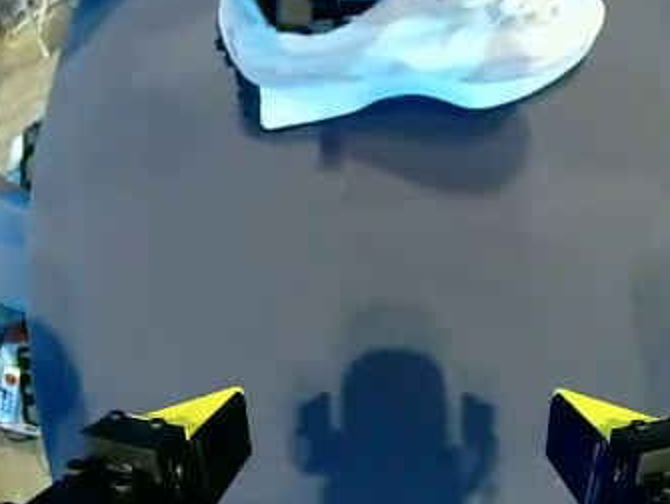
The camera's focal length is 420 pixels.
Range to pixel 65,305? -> 0.305 metres
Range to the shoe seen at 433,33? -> 0.225 metres
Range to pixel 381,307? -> 0.271 metres
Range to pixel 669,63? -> 0.275 metres
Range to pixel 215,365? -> 0.279 metres
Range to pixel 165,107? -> 0.327 metres
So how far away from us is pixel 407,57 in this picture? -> 0.239 metres
